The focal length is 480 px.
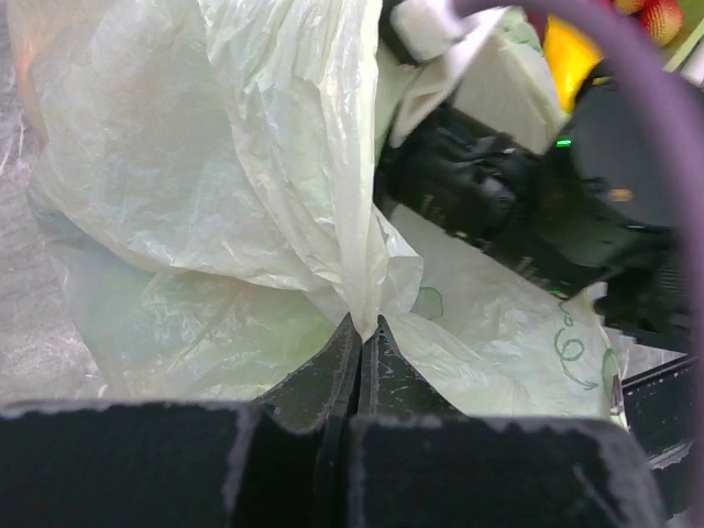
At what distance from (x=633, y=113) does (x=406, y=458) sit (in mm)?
154

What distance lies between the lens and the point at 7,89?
313mm

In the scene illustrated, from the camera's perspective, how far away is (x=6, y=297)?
294 millimetres

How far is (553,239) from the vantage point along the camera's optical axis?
177 millimetres

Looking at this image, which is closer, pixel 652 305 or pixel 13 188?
pixel 652 305

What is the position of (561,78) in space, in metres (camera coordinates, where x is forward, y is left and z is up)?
(0.387, -0.177, 0.156)

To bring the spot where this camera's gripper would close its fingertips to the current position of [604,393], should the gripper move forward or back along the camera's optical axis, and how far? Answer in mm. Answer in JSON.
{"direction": "forward", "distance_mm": 92}

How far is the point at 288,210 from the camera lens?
0.143 m

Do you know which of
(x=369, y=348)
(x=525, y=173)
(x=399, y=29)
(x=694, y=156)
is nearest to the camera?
(x=369, y=348)

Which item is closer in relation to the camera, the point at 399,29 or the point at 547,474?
the point at 547,474

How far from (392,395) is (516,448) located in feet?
0.170

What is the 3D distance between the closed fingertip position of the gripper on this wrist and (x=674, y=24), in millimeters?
444

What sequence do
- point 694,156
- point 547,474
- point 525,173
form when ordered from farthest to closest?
point 525,173 > point 694,156 > point 547,474

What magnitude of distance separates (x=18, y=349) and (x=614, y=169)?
1.067 feet

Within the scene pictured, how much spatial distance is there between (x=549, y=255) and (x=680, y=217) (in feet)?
0.217

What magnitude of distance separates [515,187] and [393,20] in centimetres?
8.0

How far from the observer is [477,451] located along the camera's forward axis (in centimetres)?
3.2

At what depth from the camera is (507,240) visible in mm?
207

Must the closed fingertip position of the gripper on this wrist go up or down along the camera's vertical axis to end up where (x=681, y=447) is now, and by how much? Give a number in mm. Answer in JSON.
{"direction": "down", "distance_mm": 151}

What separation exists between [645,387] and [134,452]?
483mm

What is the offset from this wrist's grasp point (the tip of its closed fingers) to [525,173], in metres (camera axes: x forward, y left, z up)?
(0.036, -0.064, 0.055)

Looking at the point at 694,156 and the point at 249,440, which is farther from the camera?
the point at 694,156

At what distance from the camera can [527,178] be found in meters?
0.185

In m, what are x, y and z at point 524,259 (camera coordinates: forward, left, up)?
(0.210, -0.078, 0.002)

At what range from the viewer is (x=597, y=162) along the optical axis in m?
0.143

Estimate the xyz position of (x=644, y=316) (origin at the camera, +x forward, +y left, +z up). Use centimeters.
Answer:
(20.4, -13.2, -2.4)

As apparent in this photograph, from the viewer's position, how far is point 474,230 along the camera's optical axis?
0.210m
